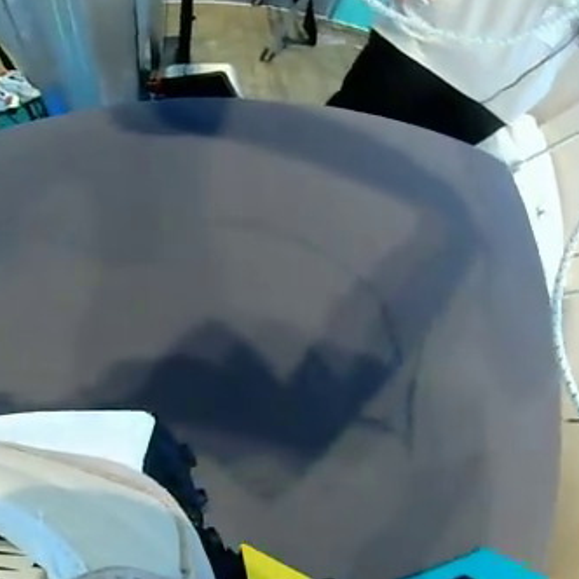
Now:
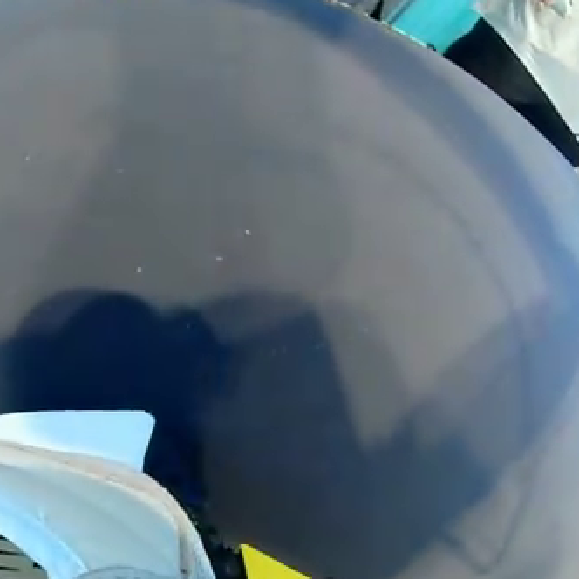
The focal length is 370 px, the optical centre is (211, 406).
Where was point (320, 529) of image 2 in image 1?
[224, 429]
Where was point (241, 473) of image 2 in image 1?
[178, 403]
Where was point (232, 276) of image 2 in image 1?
[162, 317]
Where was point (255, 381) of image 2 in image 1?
[178, 361]
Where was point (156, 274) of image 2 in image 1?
[129, 323]
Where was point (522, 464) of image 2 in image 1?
[385, 389]
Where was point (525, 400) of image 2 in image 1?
[377, 345]
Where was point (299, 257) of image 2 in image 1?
[192, 301]
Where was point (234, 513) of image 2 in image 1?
[178, 422]
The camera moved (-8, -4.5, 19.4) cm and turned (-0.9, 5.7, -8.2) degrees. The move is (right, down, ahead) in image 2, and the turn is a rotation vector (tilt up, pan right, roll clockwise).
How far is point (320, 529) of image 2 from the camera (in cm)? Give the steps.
Same point in image 1: (224, 429)
Lens distortion: too large to triangulate
Depth by eye ≈ 17.0 cm
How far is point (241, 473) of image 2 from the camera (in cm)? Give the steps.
Same point in image 1: (178, 403)
Lens distortion: small
Without the rotation = (178, 403) rotated by (0.9, -5.7, 8.2) degrees = (142, 390)
Shift in x = 142 − 241 = -99 px
Pixels from centre = 142 − 211 = -69 px
Depth = (focal length × move right − pixels from centre × move ahead) / shift = (370 × (-8) − (-69) × 19.4) / (-99) = (-2960 − (-1338.6)) / (-99) = -1621.4 / (-99) = 16.4 cm
